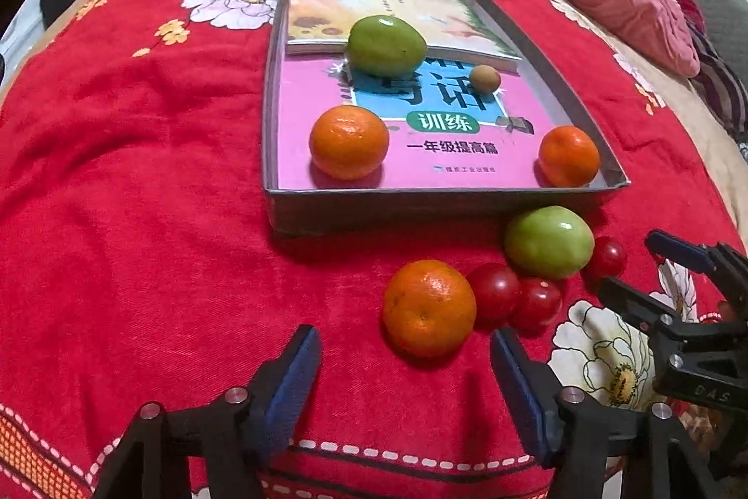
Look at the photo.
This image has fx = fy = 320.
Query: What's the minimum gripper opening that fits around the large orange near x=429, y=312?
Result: approximately 3.9 centimeters
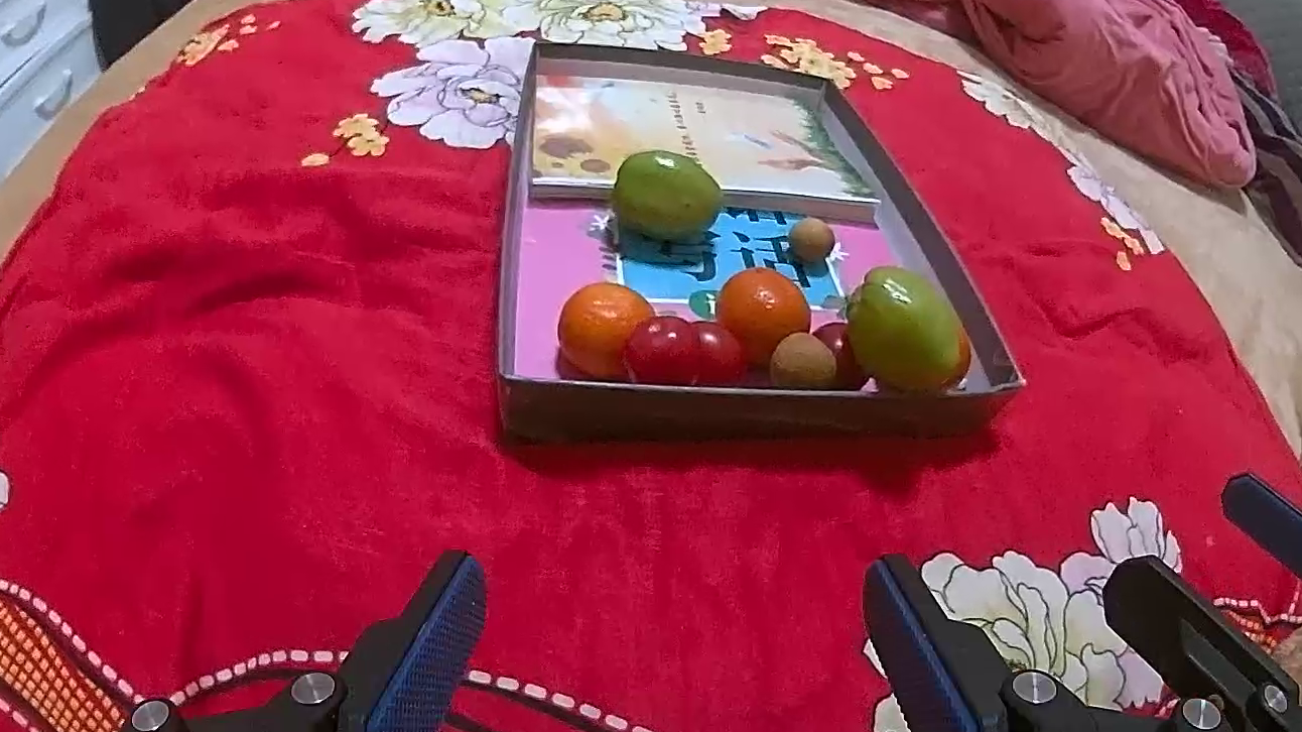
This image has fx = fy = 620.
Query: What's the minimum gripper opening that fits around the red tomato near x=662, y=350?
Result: approximately 2.7 centimeters
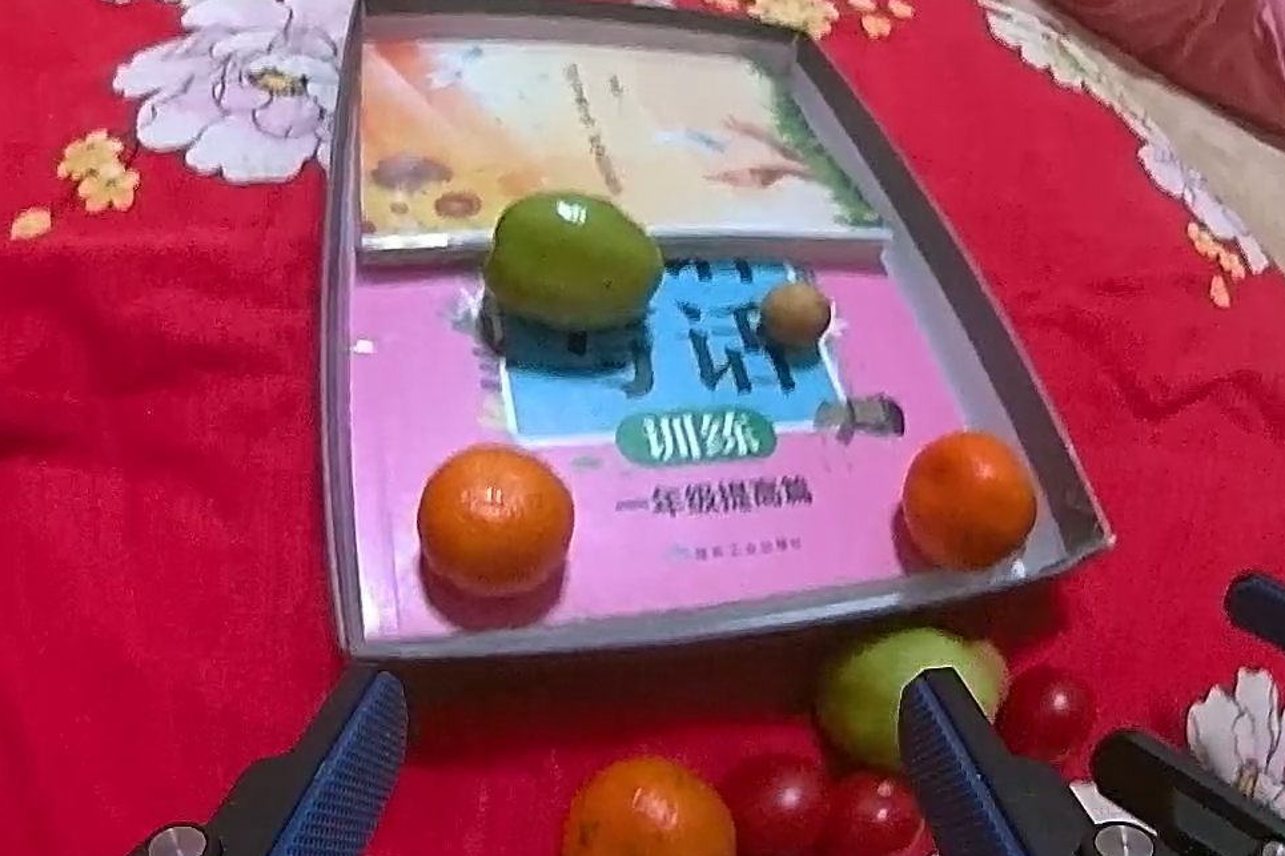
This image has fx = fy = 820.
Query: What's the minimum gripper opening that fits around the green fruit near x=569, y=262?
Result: approximately 5.2 centimeters
